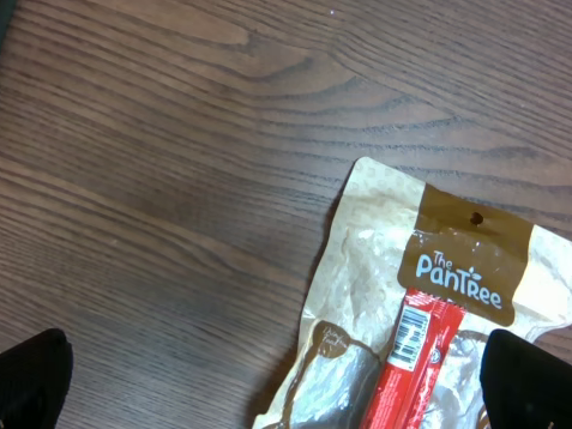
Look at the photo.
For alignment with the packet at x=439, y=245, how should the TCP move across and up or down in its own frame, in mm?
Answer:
96 to the right, 40 down
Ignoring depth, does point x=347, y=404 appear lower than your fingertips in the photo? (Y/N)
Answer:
Y
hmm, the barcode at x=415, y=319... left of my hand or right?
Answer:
right
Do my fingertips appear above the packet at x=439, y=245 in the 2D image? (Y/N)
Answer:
N
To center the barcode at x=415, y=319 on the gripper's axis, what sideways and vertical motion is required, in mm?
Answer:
79 to the right, 71 down
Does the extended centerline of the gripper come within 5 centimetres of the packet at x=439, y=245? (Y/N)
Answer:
N
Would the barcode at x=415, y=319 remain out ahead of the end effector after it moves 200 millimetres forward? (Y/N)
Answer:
N
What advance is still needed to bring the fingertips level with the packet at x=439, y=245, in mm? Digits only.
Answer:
118
